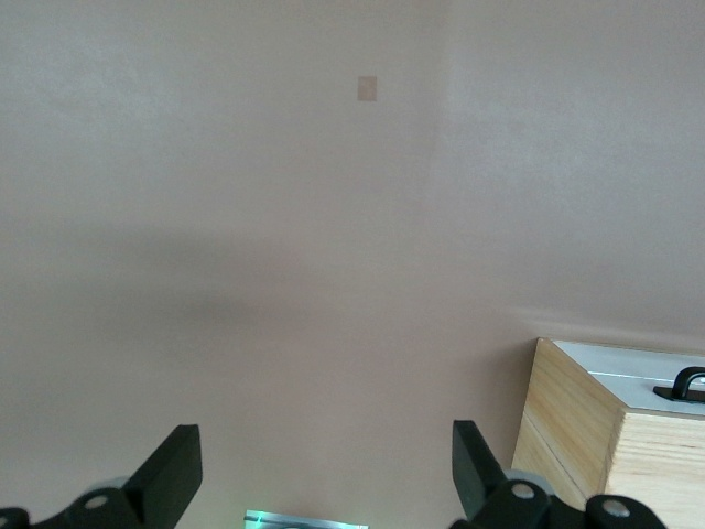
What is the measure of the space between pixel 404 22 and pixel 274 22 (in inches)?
6.25

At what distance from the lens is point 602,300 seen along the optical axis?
0.59 metres

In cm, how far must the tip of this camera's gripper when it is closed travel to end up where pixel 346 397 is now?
47.4

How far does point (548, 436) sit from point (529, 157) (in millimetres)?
366

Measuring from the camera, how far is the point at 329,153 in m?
0.55

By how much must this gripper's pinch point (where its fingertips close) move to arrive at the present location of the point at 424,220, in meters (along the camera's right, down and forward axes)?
(0.101, -0.126, 0.403)

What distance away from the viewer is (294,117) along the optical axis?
0.54 metres

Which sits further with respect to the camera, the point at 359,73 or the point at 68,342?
the point at 68,342

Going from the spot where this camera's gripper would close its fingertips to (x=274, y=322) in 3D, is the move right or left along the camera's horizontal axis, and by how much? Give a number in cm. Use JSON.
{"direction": "left", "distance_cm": 10.4}

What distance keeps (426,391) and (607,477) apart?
0.25 m

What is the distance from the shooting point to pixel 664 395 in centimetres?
44.0

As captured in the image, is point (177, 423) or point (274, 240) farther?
point (177, 423)

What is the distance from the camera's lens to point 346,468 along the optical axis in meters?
0.65

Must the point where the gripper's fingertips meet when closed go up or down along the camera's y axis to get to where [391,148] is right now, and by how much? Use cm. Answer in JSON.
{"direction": "up", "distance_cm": 21.8}

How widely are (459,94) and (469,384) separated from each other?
1.297 ft

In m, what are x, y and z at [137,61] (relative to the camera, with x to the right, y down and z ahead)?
(-0.274, -0.261, 0.529)

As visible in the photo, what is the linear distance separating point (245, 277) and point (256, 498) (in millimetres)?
356

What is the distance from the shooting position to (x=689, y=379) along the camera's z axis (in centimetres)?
43.3

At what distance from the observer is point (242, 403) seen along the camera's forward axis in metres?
0.63

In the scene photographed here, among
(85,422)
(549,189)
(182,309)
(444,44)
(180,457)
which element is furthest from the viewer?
(85,422)

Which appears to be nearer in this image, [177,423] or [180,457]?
[180,457]

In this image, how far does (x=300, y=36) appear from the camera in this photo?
1.710ft

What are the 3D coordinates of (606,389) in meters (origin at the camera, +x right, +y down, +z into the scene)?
(0.262, 0.126, 0.443)

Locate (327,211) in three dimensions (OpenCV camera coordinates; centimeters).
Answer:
(-3.8, -7.7, 56.6)

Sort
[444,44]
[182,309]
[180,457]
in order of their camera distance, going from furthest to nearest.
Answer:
1. [182,309]
2. [444,44]
3. [180,457]

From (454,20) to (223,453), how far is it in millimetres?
678

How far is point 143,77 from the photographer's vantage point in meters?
0.53
